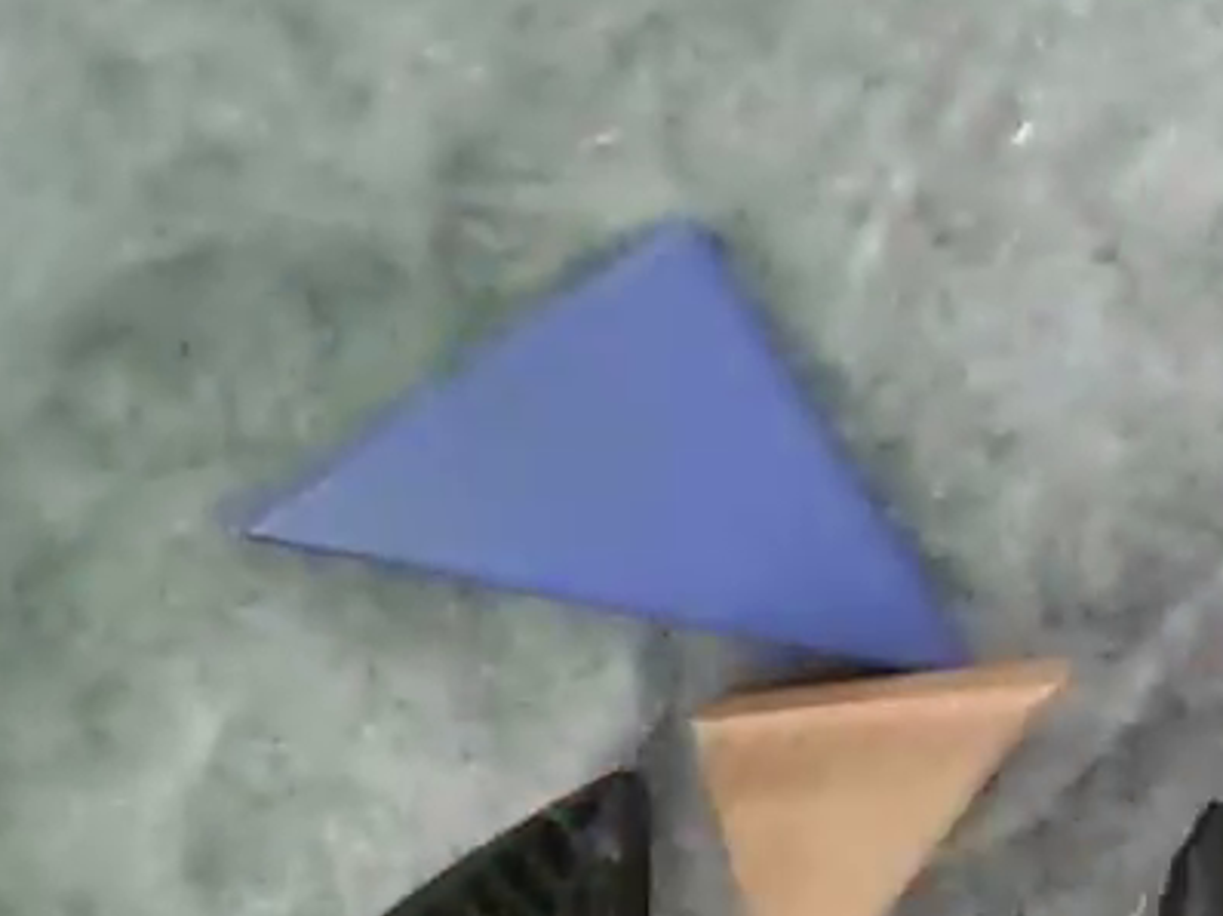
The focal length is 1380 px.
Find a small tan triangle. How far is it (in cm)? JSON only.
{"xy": [837, 791], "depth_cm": 12.4}
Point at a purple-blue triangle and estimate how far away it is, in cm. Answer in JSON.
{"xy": [619, 462], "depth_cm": 11.8}
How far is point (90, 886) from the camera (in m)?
0.14
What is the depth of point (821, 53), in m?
0.12
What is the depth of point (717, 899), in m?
0.14
